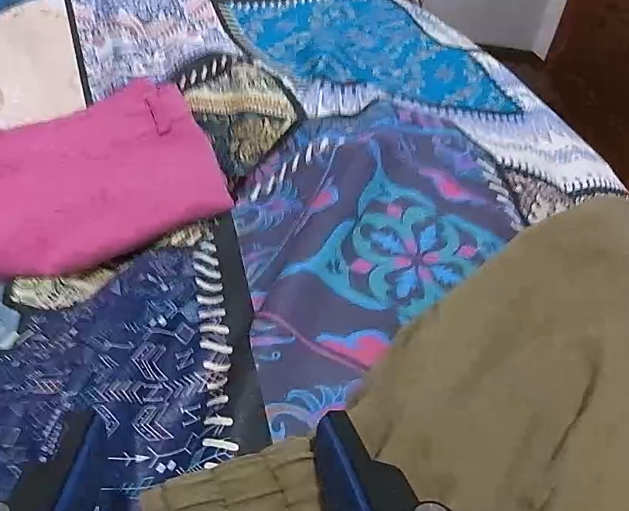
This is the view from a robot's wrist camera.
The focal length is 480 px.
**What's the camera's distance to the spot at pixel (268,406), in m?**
Approx. 0.168m

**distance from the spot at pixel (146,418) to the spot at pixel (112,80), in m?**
Approx. 0.347m

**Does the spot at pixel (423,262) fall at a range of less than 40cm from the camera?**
Yep

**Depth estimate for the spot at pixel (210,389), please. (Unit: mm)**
Approx. 176mm

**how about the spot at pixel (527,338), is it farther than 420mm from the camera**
Nope

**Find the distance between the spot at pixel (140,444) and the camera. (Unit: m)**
Approx. 0.162m

